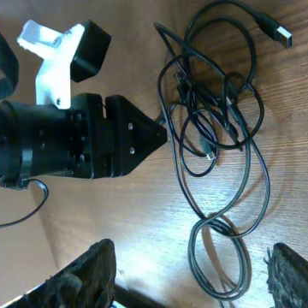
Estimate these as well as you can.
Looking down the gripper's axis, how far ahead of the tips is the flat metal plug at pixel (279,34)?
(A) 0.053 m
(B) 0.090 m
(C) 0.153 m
C
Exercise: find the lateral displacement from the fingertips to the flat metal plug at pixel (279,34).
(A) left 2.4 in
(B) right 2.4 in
B
